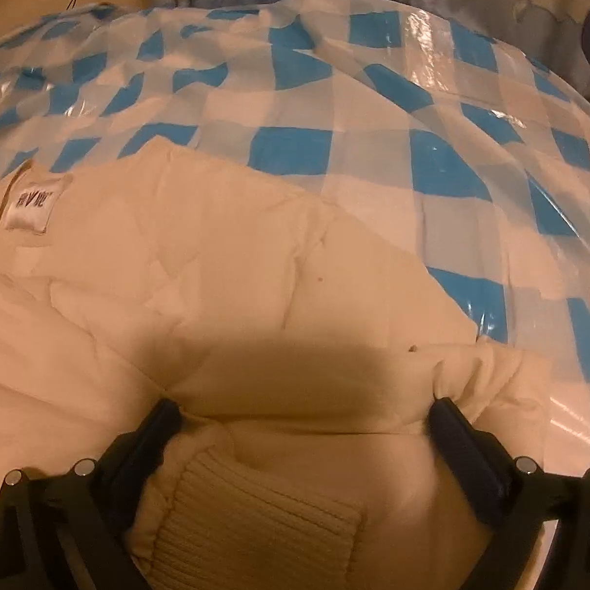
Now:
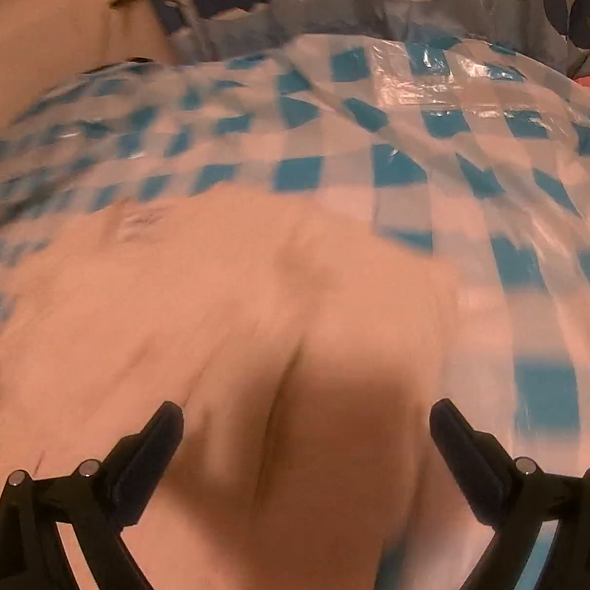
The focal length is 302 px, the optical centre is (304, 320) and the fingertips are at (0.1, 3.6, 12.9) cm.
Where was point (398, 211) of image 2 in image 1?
[454, 235]
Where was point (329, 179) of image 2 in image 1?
[342, 168]
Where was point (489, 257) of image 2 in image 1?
[567, 327]
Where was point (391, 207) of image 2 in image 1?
[443, 227]
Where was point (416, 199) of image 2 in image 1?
[478, 223]
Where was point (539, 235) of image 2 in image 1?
out of view
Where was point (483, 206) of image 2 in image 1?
[550, 247]
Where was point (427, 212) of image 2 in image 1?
[495, 247]
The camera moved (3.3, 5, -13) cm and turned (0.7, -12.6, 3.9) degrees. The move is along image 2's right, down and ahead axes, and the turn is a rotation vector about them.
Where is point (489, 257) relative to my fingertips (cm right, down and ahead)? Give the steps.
Same point in image 1: (567, 327)
Lens distortion: too large to triangulate
Estimated depth ≈ 21.1 cm
Right of the camera ≈ 15.2 cm
Down from the camera ≈ -5.2 cm
From the fingertips = (right, down, depth) − fingertips = (15.2, -5.2, 21.1) − (0.1, 3.6, 12.9) = (15.1, -8.8, 8.2) cm
Would closing now pinch that exact spot? no
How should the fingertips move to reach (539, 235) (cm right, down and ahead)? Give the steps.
Same point in image 1: out of view, so can't triangulate
Estimated depth ≈ 21.1 cm
Right of the camera ≈ 22.1 cm
Down from the camera ≈ -8.0 cm
From the fingertips = (right, down, depth) − fingertips = (22.1, -8.0, 21.1) − (0.1, 3.6, 12.9) = (22.0, -11.6, 8.2) cm
Would closing now pinch that exact spot? no
